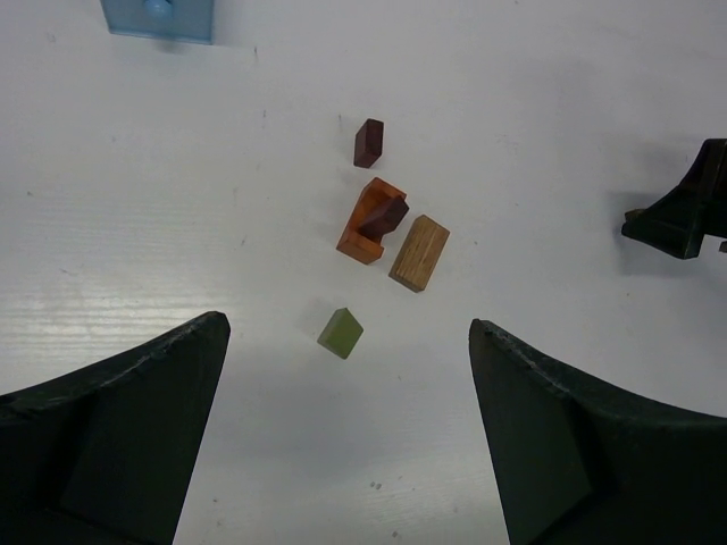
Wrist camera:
The forward offset of the dark brown cube near [369, 136] from the gripper's fingertips along the approach axis is 22.9 cm.
Compared with the fingertips, the dark brown cube near [369, 136] sits off to the side by 0.9 cm right.
